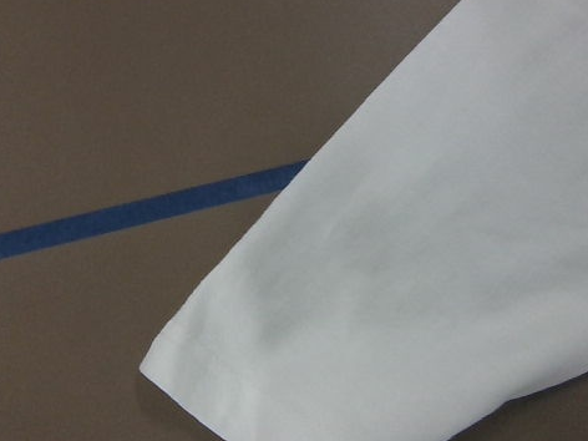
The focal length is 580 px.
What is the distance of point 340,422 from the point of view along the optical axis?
0.681 feet

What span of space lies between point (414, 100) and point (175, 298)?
0.129 m

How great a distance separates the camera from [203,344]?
215 millimetres

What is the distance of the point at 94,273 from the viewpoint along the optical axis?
22.0 centimetres

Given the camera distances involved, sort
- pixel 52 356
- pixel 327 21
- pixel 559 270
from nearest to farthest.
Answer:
pixel 52 356
pixel 559 270
pixel 327 21

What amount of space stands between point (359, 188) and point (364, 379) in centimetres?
7.5

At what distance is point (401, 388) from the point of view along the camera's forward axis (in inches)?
8.41

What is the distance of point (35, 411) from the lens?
207mm

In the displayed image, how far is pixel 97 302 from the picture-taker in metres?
0.218

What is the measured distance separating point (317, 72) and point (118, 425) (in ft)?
0.525

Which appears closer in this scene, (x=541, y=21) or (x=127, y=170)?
(x=127, y=170)

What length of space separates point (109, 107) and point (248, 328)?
106 mm

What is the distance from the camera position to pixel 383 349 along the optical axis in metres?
0.219

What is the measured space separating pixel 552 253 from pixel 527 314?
28mm

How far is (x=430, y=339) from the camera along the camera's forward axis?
0.725 ft

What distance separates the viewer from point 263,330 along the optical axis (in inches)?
8.60

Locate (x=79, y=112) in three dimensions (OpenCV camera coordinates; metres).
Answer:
(-0.087, -0.044, 0.234)

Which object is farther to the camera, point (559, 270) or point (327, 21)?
point (327, 21)

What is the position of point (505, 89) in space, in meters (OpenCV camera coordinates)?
(0.091, -0.057, 0.252)

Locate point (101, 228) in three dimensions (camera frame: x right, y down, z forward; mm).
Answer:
(-75, 3, 224)

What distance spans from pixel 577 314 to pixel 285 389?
0.388 ft

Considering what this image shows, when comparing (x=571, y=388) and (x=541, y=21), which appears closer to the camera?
(x=571, y=388)

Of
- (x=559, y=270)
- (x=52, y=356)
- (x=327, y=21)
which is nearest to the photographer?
(x=52, y=356)
